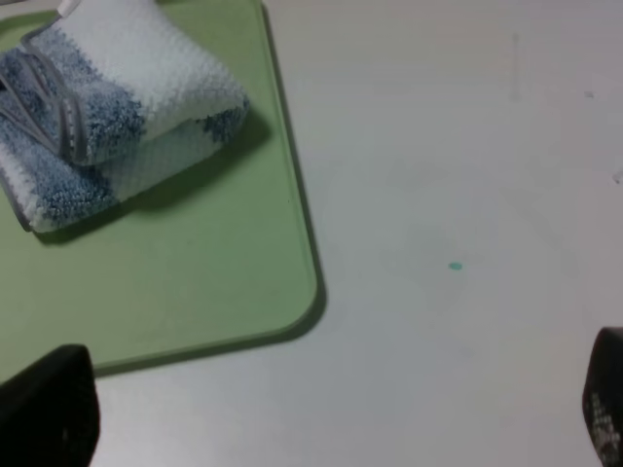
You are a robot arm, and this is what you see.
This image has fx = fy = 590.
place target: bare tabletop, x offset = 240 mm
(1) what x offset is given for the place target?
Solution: The place target's x offset is 240 mm.
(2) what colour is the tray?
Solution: Muted green
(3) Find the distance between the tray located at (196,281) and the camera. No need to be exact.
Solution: 40 centimetres
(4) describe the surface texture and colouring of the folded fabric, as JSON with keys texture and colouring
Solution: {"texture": "fuzzy, terry-like", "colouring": "white with mottled blue areas"}
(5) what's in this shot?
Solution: A folded fabric item sits on a green tray on a pale tabletop, with dark gripper parts showing in the lower corners.
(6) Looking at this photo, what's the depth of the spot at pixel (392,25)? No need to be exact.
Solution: 54 centimetres
